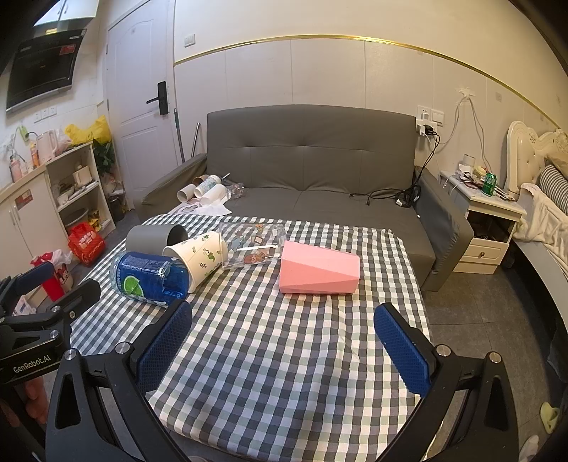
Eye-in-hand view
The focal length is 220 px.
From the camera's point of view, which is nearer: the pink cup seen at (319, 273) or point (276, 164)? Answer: The pink cup seen at (319, 273) is in front.
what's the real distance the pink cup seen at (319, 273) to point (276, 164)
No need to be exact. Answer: Roughly 96 centimeters.
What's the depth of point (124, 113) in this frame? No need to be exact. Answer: That's 123 centimeters.
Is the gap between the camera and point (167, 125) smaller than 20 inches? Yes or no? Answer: No.
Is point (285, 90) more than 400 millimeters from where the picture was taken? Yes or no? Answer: Yes.
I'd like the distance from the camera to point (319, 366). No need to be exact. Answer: About 19 centimeters from the camera.
